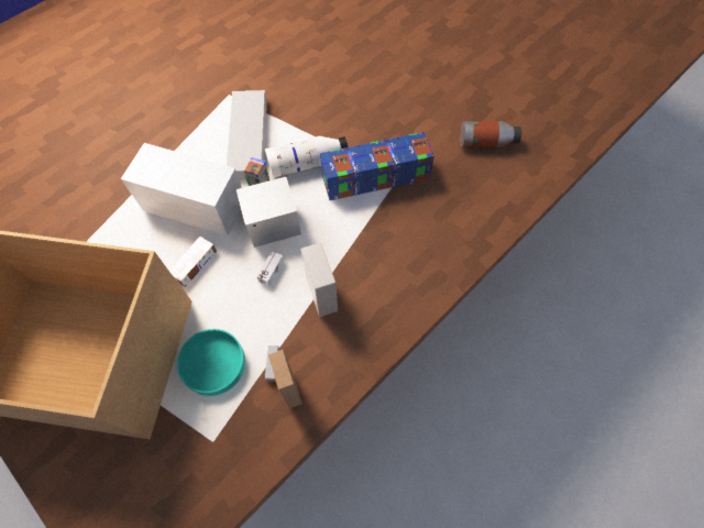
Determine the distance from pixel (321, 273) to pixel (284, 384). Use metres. 0.162 m
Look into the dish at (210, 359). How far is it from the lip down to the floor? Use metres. 0.019 m
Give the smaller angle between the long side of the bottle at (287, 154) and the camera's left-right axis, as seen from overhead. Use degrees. 17°
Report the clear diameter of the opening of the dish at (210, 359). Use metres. 0.090 m
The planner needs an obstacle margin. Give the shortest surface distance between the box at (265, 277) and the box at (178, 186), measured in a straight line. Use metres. 0.088 m
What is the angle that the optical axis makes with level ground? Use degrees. 63°
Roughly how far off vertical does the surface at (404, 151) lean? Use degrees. 90°
